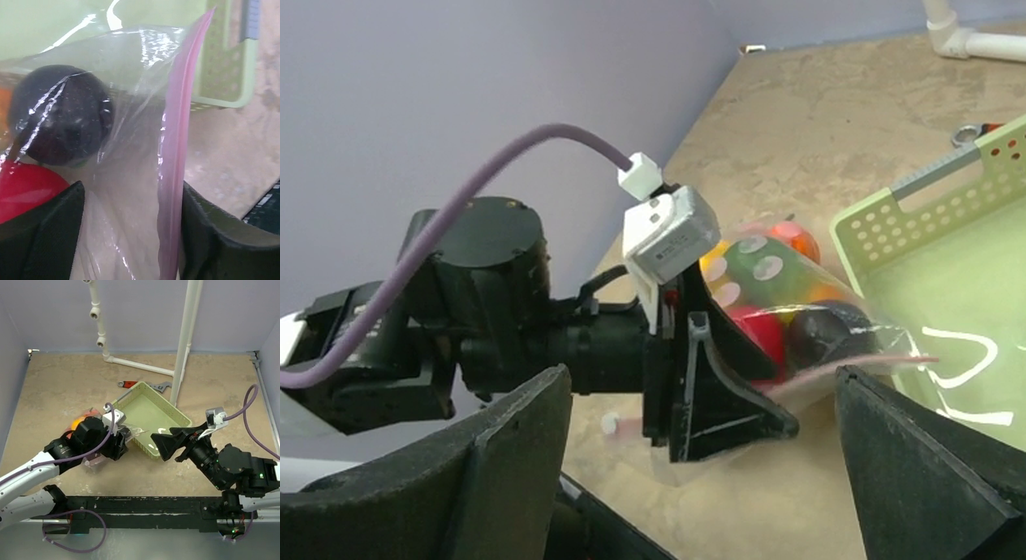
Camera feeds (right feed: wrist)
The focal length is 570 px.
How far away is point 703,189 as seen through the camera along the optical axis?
803 millimetres

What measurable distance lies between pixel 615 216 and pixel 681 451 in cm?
60.1

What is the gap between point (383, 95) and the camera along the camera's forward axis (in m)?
0.68

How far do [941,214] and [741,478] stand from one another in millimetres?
309

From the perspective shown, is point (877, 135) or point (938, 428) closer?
point (938, 428)

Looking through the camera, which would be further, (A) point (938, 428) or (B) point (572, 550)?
(B) point (572, 550)

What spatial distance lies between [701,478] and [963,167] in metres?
0.38

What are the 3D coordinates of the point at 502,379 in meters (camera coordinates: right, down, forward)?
(-0.084, 0.056, 0.327)

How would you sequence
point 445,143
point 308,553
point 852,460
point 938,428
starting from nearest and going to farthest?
1. point 308,553
2. point 938,428
3. point 852,460
4. point 445,143

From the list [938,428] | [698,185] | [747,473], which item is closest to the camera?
[938,428]

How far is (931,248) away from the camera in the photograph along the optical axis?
52.4cm

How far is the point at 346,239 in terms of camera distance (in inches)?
26.77

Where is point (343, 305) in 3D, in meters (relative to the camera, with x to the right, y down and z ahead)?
(-0.177, 0.015, 0.343)

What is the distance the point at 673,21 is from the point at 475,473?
0.93 metres

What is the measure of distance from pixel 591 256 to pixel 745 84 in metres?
0.37

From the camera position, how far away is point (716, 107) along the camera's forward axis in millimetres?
914

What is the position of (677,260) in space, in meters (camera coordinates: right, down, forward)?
(0.014, -0.010, 0.295)

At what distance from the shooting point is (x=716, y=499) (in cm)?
51.8

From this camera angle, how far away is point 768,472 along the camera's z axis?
500 mm

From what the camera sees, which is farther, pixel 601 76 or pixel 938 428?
pixel 601 76

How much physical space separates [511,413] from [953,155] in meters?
0.48

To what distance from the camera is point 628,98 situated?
879 mm

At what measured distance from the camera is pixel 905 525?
3.72 inches
